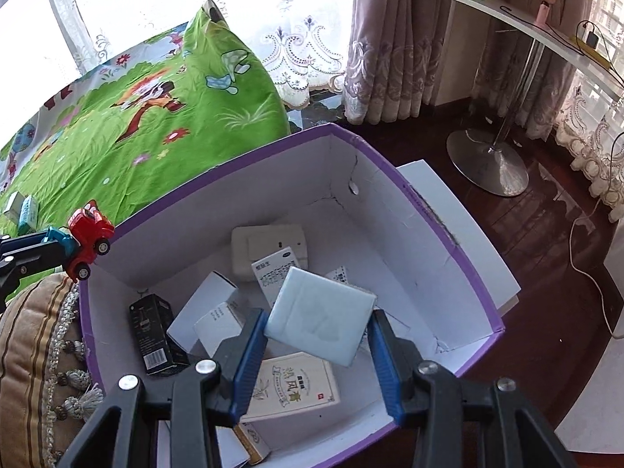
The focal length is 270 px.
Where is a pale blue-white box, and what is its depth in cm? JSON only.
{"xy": [320, 318], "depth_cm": 11.1}
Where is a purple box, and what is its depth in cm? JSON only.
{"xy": [444, 237], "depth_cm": 19.0}
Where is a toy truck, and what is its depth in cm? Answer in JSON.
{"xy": [88, 238], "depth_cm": 14.3}
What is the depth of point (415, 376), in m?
0.071
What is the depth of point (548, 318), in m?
0.711
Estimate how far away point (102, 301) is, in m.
0.208
